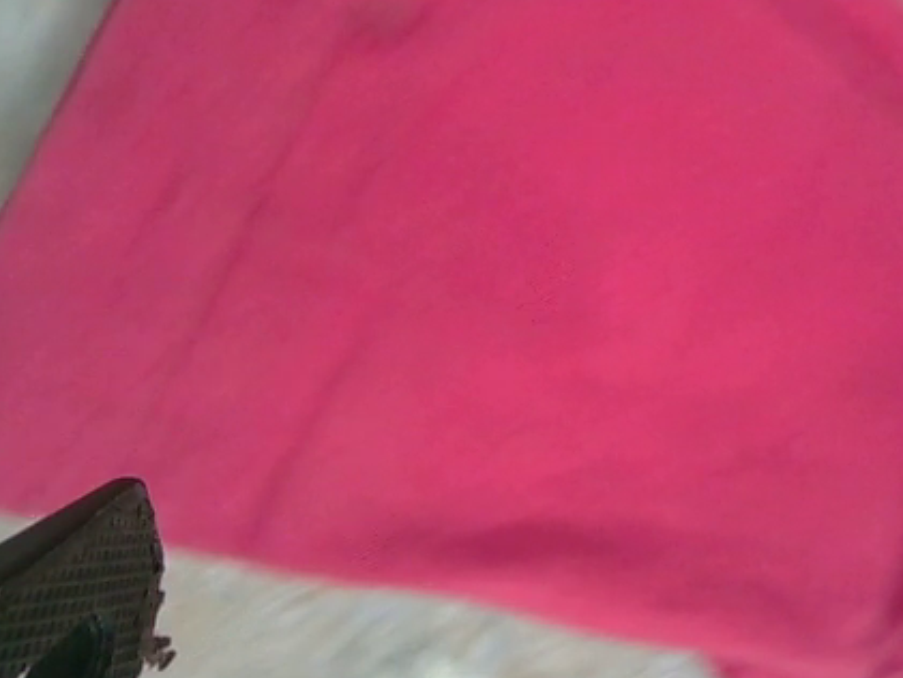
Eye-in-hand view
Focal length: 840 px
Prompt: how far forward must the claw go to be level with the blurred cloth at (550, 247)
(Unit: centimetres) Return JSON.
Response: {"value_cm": 13.9}

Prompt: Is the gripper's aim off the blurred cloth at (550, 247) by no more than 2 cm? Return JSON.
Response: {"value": false}

